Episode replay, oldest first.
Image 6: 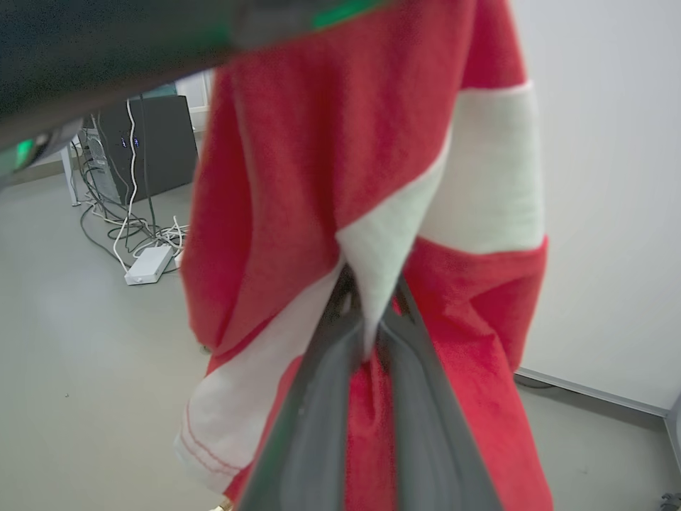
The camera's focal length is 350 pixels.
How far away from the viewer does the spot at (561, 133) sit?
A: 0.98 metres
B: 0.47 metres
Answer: B
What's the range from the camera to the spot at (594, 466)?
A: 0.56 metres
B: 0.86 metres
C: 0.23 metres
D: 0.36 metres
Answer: A
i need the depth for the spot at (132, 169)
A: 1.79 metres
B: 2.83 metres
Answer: A
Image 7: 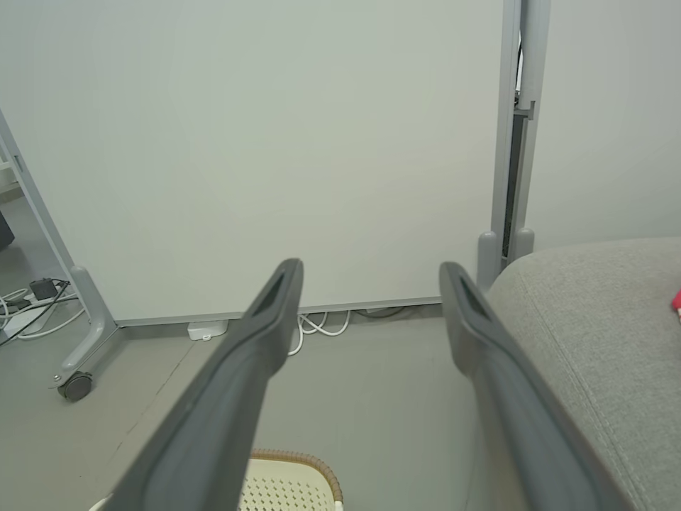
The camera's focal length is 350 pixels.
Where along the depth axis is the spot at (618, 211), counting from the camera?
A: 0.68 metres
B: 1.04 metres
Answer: A
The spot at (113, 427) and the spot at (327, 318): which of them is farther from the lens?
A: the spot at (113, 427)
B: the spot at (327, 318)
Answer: B
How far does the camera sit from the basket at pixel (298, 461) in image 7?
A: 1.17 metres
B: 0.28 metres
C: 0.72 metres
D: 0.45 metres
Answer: D
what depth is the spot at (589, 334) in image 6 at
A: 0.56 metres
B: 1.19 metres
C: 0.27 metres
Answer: A
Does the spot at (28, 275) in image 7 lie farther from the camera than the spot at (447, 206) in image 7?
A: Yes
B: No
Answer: A
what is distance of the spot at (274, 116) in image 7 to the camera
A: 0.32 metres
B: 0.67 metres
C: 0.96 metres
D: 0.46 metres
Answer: B
